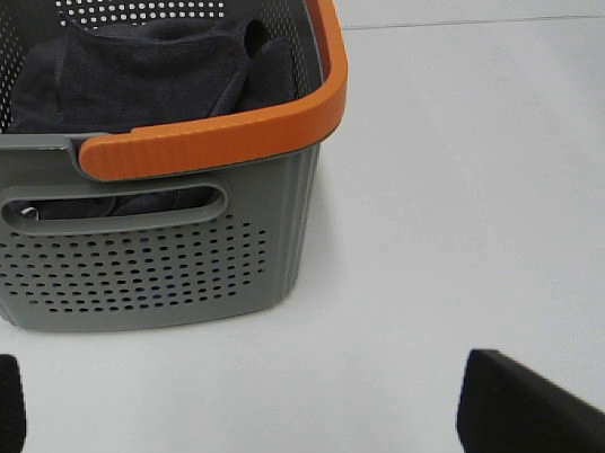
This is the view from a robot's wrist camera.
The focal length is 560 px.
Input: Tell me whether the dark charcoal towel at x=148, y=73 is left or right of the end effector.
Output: Left.
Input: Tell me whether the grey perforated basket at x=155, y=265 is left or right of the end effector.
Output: Left.
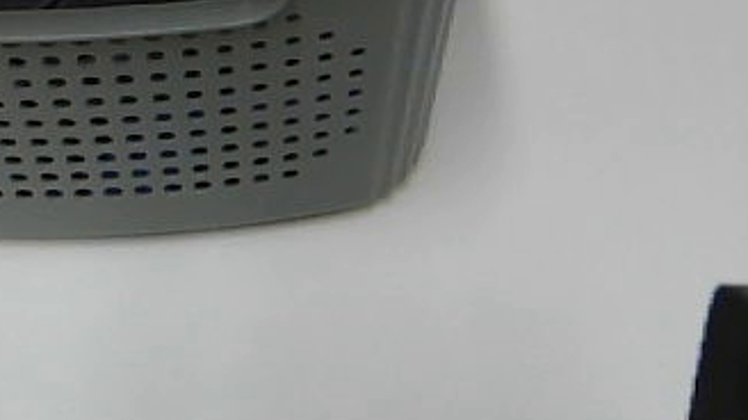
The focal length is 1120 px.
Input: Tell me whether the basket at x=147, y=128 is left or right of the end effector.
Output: Left.
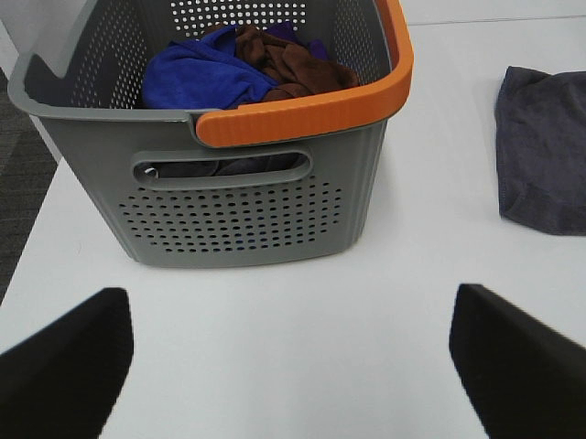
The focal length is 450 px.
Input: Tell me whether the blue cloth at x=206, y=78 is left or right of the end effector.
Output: Left.
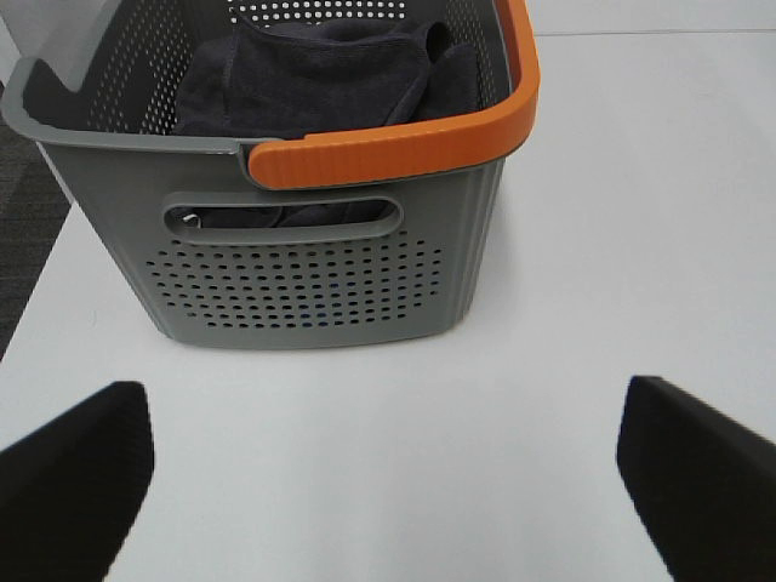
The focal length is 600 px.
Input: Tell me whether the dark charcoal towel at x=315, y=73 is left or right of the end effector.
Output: Left.
